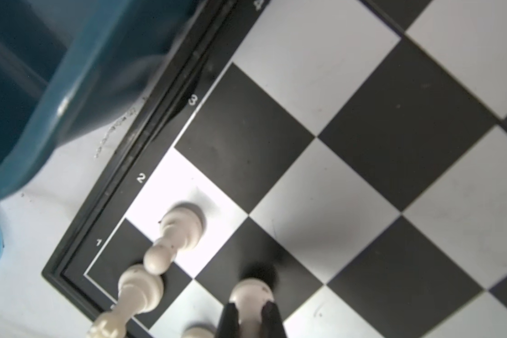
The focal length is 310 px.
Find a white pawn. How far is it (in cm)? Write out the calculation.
Position in the image: (180, 223)
Edge pixels: (145, 265), (196, 214)
Size in the image = √((196 - 145)² + (265 - 214)²) = 72 px
Actual size ≈ 2.4 cm
Depth = focal length × actual size / size in the image = 310 × 2.4 / 72 = 10.3 cm
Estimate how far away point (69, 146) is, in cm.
14.2
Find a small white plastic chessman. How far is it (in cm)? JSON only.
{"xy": [141, 286], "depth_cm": 11.6}
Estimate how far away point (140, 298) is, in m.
0.115
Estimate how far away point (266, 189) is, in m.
0.106
